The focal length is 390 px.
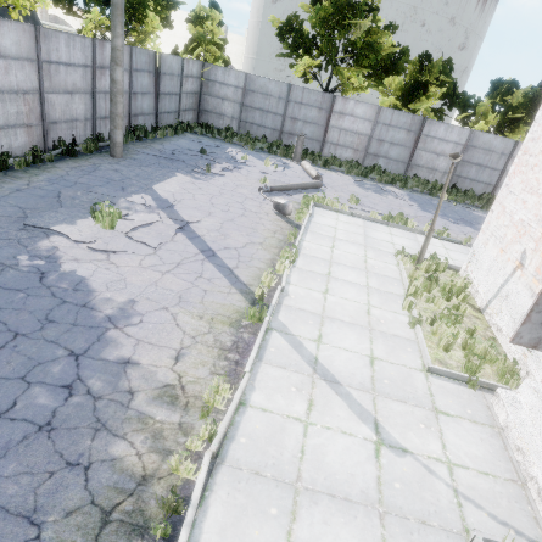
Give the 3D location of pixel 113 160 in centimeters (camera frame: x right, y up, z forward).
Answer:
(-587, 411, 1512)

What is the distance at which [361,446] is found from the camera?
16.7ft

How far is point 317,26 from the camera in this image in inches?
991

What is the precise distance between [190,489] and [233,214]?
9242 mm

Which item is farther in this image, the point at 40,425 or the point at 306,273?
the point at 306,273

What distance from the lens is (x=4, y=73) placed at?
11805 mm

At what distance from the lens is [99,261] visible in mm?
8135

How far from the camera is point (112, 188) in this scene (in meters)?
12.3

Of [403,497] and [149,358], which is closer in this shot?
[403,497]

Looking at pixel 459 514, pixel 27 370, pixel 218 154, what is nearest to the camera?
pixel 459 514

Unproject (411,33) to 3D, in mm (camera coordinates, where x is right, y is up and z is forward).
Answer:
(26824, 44984, 76612)

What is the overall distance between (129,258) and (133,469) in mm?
5150

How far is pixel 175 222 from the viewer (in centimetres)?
1078

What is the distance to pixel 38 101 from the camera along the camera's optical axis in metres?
13.3

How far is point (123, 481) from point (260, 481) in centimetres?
148

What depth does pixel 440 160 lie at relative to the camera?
25.4 metres

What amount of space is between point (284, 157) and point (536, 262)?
1718 cm

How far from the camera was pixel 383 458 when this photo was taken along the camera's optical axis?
4.97m

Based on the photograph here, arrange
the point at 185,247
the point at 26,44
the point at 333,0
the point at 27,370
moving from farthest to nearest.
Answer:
1. the point at 333,0
2. the point at 26,44
3. the point at 185,247
4. the point at 27,370

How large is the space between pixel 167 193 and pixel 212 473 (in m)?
10.2

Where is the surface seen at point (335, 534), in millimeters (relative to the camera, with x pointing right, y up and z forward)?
(690, -2804, 3951)

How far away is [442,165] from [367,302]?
66.5 feet
